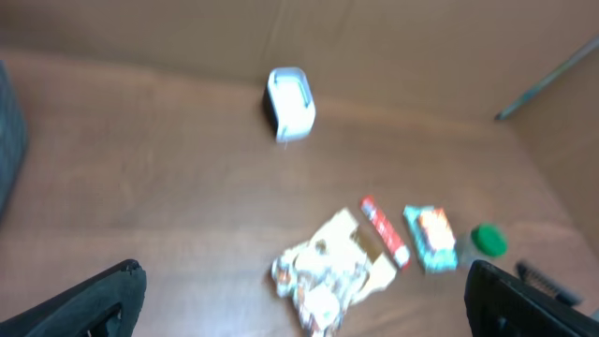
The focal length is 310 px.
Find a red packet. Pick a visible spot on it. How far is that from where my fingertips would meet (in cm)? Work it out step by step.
Where the fingertips would meet: at (297, 276), depth ≈ 9.5 cm
Red packet: at (394, 242), depth ≈ 60.5 cm
Forward = object depth − fingertip depth = 60.5 − 9.5 = 51.0 cm
Right of the fingertips ≈ 18.8 cm
Down from the fingertips ≈ 11.3 cm
Straight-line distance = √(forward² + right² + down²) = √(51.0² + 18.8² + 11.3²) = 55.5 cm
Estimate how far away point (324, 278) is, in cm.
50.3
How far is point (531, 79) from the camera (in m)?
0.863
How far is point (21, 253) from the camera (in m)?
0.405
